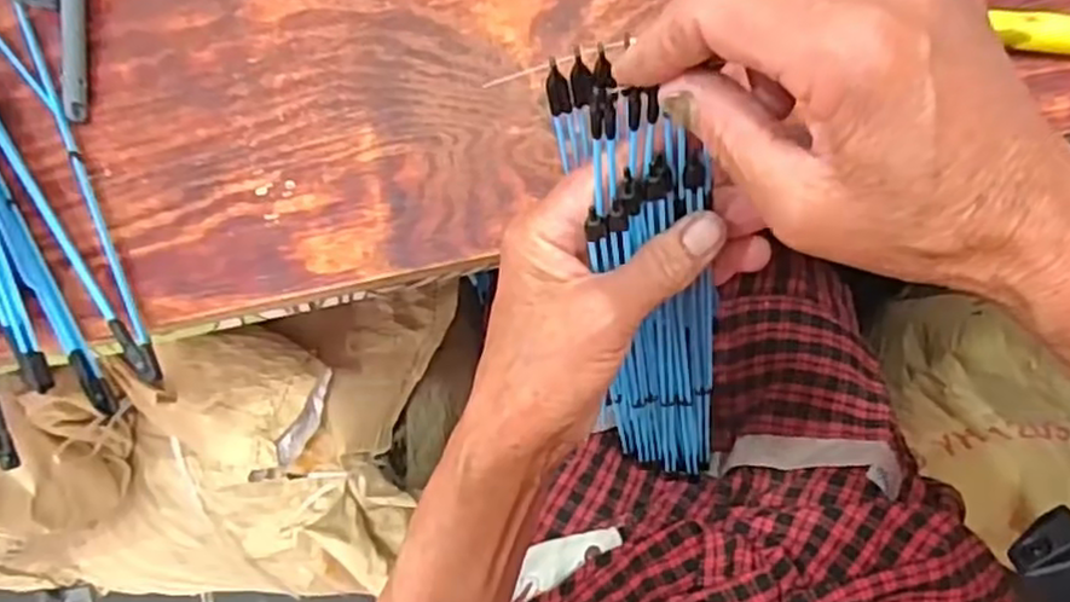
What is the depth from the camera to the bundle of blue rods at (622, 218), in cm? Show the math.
Opposite edges: (605, 53), (679, 473)
Physical size parallel to the image plane ~ 21.5 cm
Size in pixels = sqrt((679 - 605)**2 + (473 - 53)**2) = 426 px
Focal length ~ 830 px
Distance = focal length * physical size / size in pixels = 830 * 21.5 / 426 = 41.9 cm
